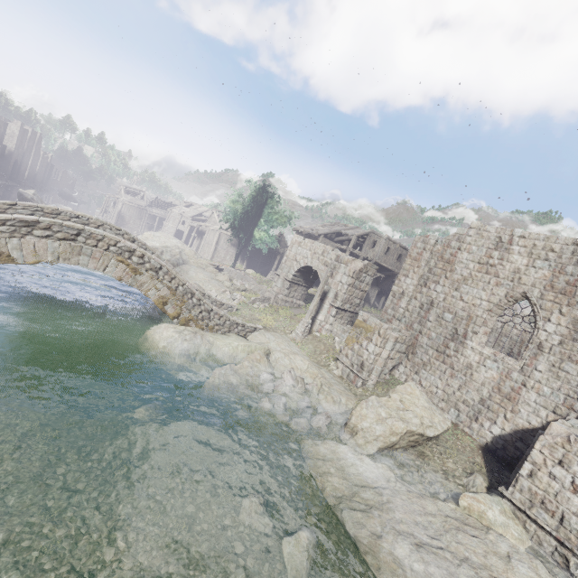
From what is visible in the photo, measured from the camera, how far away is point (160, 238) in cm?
4300

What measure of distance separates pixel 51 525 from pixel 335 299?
17.4 m

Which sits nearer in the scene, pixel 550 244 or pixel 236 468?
pixel 236 468

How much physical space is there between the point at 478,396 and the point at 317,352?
28.0 feet

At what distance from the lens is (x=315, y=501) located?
8672mm

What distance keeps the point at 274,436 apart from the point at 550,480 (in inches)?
351

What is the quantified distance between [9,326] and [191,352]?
292 inches

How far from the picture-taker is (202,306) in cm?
1603

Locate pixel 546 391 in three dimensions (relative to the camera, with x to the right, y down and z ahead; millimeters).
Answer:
(10455, 4156, 11719)

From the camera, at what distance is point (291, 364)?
634 inches

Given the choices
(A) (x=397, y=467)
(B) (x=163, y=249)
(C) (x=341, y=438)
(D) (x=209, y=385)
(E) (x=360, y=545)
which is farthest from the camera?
(B) (x=163, y=249)

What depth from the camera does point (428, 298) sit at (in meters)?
16.3

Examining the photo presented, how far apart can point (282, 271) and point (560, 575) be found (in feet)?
70.9

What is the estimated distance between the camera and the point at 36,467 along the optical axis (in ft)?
23.6

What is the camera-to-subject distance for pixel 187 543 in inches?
263

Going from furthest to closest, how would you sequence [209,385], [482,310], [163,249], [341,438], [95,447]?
1. [163,249]
2. [482,310]
3. [209,385]
4. [341,438]
5. [95,447]

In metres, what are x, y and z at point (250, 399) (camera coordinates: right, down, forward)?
(-1.65, 4.76, 12.44)

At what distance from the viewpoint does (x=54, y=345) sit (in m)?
12.1

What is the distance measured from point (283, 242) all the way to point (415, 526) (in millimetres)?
51026

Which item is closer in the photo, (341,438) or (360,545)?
(360,545)

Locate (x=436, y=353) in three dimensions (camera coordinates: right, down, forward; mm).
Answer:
(7844, 3430, 15352)

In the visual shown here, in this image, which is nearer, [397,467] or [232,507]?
[232,507]

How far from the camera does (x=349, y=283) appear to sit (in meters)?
20.5
